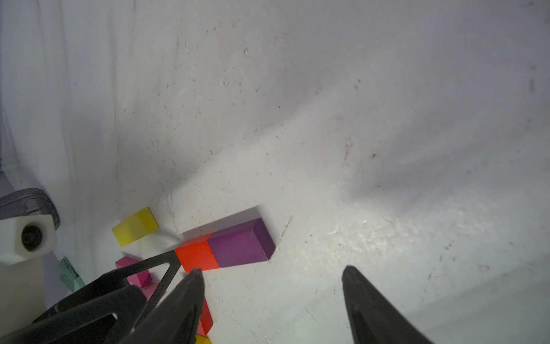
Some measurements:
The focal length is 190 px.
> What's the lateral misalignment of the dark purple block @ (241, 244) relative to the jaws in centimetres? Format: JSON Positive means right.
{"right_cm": -2.6}
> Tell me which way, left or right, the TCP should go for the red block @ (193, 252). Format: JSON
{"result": "left"}
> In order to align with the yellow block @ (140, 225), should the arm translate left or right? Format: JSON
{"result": "left"}
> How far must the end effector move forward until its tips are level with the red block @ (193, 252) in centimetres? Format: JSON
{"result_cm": 7.4}
